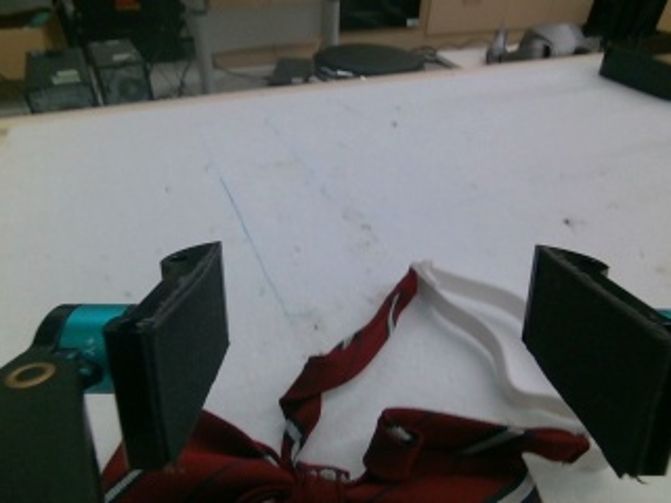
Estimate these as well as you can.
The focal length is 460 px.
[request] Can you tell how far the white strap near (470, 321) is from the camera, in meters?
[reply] about 0.19m
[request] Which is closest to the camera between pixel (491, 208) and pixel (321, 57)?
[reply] pixel (491, 208)
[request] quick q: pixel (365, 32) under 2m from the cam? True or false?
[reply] false
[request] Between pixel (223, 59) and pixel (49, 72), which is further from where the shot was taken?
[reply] pixel (223, 59)
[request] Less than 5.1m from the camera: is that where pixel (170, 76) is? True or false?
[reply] true
